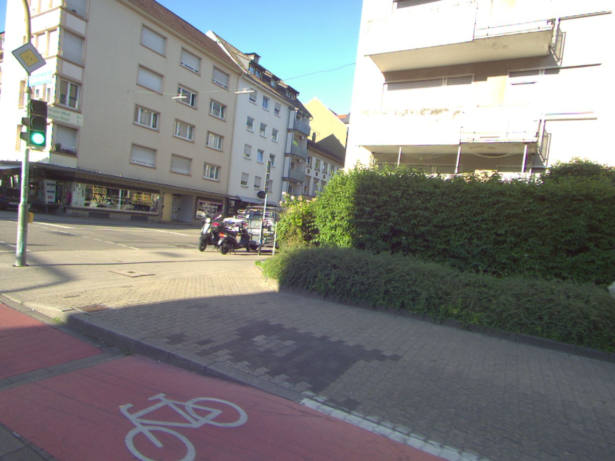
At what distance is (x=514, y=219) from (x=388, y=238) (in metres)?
2.56

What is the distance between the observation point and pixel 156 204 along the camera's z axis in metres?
29.7

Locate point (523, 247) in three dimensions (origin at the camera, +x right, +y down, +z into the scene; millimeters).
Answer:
(4273, 333, 7652)

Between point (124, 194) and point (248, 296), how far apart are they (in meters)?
29.5

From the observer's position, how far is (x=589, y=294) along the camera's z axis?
568 centimetres

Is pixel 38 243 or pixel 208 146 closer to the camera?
pixel 38 243

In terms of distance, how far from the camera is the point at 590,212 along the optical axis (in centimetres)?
696

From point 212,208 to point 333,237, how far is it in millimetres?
28004

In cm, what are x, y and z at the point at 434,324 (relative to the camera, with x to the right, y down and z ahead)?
(194, 138, 585)

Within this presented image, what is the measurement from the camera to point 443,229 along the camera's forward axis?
8.44 meters

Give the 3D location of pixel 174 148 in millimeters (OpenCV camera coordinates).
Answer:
(-10912, -6460, 30856)

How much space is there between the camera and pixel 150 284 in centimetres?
677

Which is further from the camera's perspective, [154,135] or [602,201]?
[154,135]

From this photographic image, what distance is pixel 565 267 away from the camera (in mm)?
7227

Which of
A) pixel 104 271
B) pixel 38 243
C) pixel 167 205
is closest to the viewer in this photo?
pixel 104 271

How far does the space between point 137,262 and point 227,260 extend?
106 inches

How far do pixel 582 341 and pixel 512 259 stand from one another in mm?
2741

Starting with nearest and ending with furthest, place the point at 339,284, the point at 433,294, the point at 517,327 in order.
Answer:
the point at 517,327
the point at 433,294
the point at 339,284

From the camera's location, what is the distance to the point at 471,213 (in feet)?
26.3

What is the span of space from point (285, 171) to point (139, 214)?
20.0m

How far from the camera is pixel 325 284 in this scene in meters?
6.87

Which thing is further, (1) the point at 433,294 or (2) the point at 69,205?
(2) the point at 69,205

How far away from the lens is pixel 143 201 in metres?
29.6
